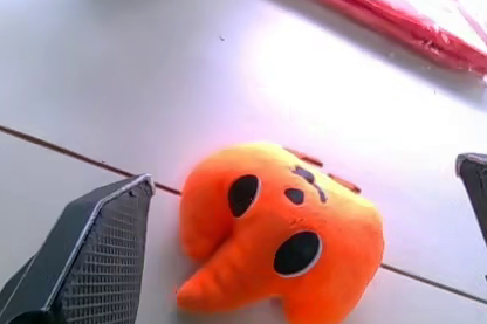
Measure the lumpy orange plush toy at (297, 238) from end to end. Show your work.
Real span ≈ 8.5 cm
Endpoints: (180, 219), (382, 252)
Span in the image = √((382 − 180)² + (252 − 219)²) = 205 px
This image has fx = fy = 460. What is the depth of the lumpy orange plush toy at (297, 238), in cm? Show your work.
Depth = focal length × real span / span in the image = 460 × 8.5 / 205 = 19.1 cm
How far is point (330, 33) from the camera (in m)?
0.348
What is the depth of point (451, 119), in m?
0.322
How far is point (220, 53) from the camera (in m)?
0.298
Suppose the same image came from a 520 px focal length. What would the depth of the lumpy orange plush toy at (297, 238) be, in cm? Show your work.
Depth = focal length × real span / span in the image = 520 × 8.5 / 205 = 21.6 cm
